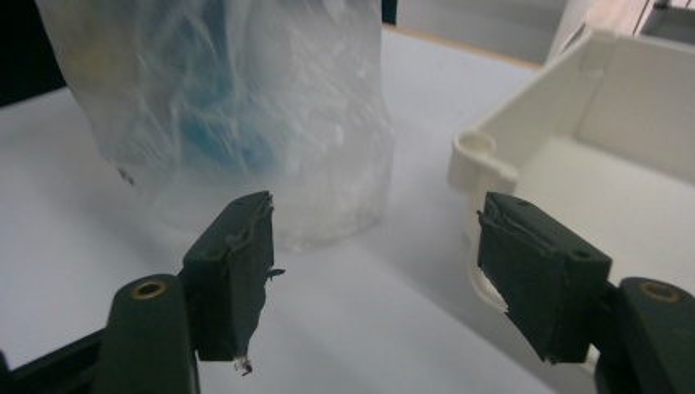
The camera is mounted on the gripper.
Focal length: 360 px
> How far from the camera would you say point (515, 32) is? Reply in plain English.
Approximately 60.0 in.
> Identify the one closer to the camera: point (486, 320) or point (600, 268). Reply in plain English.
Point (600, 268) is the nearer one.
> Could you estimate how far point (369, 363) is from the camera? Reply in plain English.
Close to 6.9 in.
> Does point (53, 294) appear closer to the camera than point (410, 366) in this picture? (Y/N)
N
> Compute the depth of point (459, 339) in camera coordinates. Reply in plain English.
Looks like 7.2 in.
